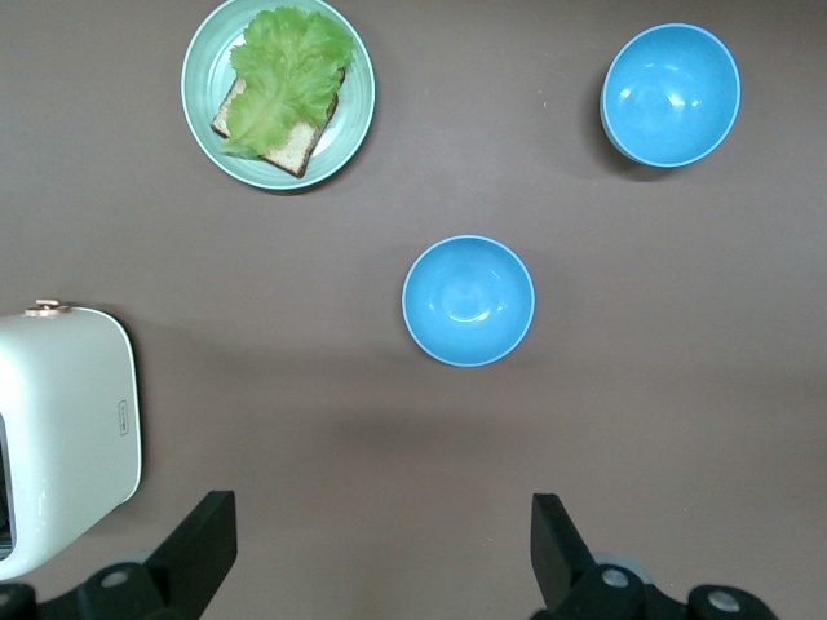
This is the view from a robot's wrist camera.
[request] How far is it from the fingertips to the blue bowl located at 469,289? I need it in millimetres.
[reply] 390 mm.
